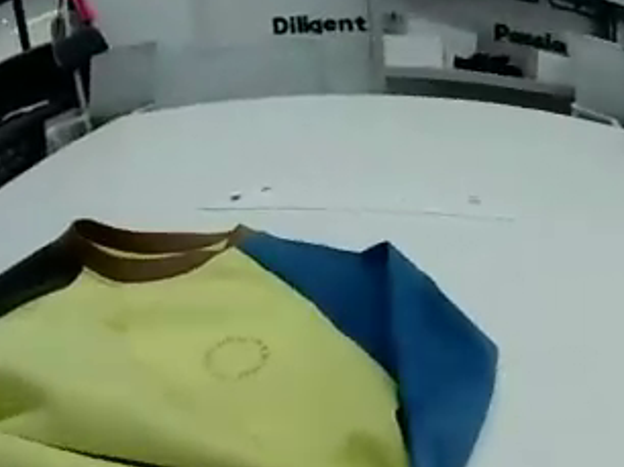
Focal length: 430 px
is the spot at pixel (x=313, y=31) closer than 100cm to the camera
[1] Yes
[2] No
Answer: [2] No
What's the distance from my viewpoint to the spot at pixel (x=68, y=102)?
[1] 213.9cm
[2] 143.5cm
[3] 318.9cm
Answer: [1] 213.9cm
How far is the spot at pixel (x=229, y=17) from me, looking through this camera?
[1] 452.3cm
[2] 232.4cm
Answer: [2] 232.4cm
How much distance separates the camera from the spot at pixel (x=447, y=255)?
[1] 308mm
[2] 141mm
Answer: [1] 308mm
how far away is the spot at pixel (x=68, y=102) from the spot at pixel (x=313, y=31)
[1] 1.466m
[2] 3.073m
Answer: [1] 1.466m
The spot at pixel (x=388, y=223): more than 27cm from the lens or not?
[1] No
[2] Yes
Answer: [2] Yes
